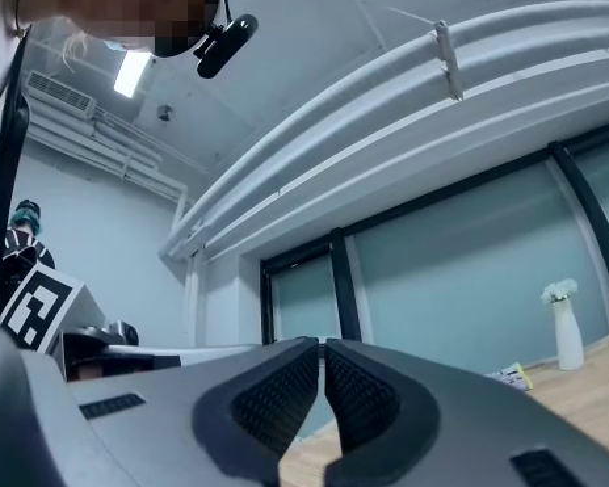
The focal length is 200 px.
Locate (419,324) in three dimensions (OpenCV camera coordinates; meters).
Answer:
(0.653, 0.475, 0.981)

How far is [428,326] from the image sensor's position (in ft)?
3.10

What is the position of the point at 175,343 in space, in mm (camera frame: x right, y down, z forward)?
(-1423, 1067, 1858)

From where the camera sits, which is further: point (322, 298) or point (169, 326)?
point (169, 326)

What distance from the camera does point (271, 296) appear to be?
180.8 centimetres

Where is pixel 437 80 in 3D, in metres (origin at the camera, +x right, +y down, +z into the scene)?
(0.577, -0.743, 0.621)

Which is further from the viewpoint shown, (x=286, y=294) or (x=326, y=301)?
(x=286, y=294)

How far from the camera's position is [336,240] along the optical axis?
142.5cm

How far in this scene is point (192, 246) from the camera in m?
1.93

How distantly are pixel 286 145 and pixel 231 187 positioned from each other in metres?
0.47

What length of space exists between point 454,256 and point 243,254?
1.64 m

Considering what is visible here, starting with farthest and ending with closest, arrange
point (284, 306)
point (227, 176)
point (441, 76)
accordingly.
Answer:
point (284, 306) > point (227, 176) > point (441, 76)

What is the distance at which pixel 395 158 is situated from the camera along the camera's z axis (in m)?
1.04

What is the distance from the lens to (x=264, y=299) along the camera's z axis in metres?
1.79

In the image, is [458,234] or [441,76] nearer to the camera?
[441,76]

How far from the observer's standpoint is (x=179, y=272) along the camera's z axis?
220.7 cm

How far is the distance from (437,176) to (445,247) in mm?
420

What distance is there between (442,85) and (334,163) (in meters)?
0.72

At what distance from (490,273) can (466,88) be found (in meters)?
0.96

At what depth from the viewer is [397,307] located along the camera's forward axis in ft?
3.60

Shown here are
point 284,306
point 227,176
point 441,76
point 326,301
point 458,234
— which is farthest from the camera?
point 284,306

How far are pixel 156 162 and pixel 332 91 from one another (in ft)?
7.33

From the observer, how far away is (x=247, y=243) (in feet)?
5.81
